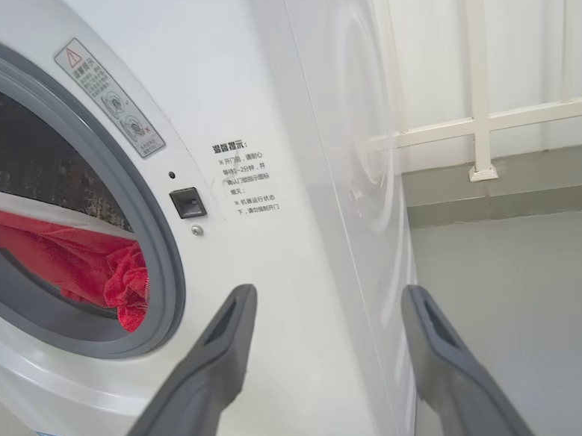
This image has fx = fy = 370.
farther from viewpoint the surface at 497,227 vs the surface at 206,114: surface at 497,227
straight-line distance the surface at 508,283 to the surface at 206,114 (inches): 28.2
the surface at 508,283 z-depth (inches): 27.5
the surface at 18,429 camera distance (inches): 30.0
